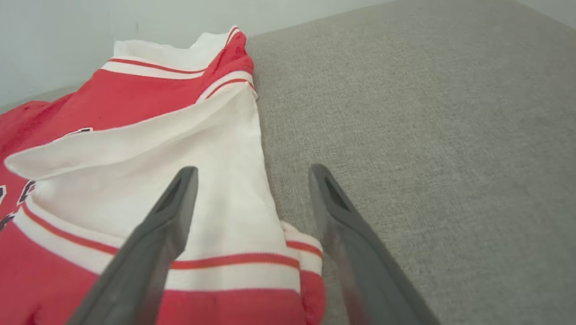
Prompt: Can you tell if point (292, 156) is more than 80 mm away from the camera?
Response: yes

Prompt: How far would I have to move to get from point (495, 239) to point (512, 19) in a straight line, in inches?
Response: ~9.6 in

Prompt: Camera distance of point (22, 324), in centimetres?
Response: ~10.6 cm

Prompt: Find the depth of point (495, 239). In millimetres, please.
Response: ~129 mm

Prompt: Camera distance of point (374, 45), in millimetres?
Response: ~260 mm

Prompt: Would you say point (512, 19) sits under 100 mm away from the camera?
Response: no

